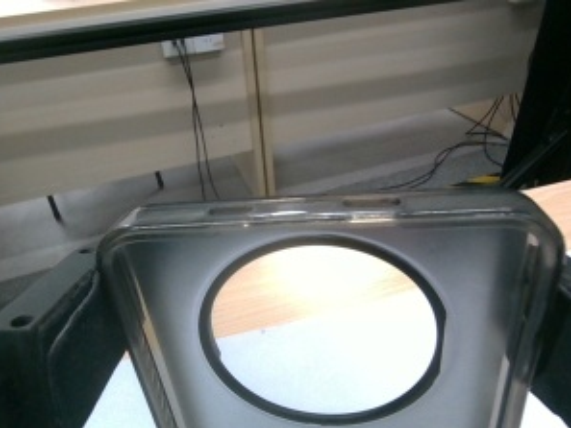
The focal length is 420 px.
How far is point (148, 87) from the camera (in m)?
1.185
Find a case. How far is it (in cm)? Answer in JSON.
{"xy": [471, 240], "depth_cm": 7.0}
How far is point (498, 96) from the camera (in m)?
1.702
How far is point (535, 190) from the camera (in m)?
0.410
